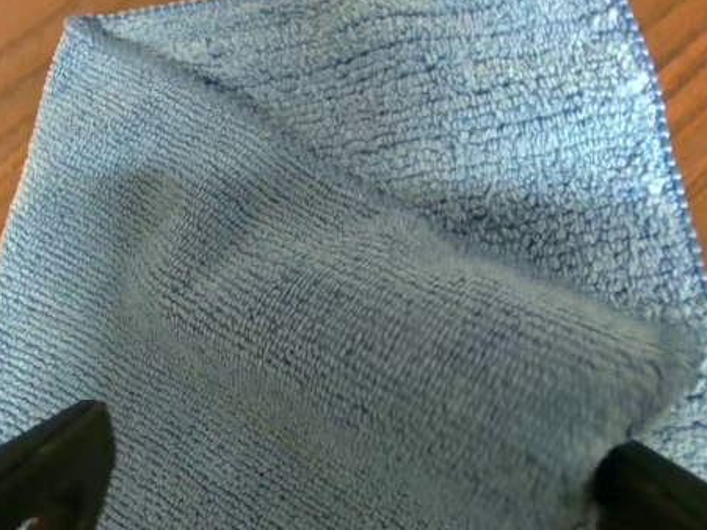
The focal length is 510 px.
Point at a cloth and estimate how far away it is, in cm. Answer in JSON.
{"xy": [348, 262], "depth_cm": 10.1}
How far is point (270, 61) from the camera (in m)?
0.125
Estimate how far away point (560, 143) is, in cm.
10.4
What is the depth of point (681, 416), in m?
0.090
